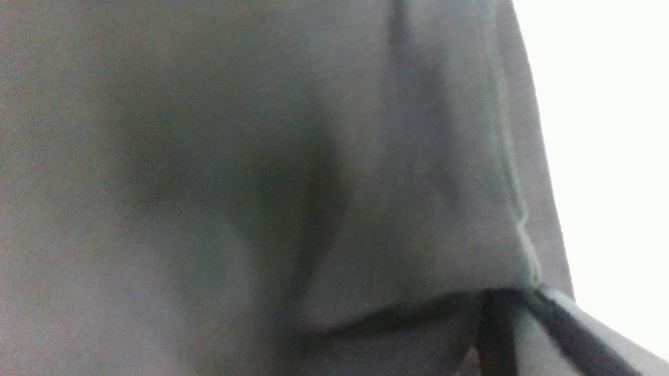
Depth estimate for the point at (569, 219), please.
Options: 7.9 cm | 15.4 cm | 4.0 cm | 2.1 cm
15.4 cm
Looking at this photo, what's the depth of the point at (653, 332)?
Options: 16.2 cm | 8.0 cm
16.2 cm
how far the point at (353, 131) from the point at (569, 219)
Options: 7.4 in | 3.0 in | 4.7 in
3.0 in
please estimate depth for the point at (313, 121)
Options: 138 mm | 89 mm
138 mm
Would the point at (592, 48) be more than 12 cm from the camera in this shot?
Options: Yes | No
Yes
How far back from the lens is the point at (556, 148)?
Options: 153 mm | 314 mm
153 mm
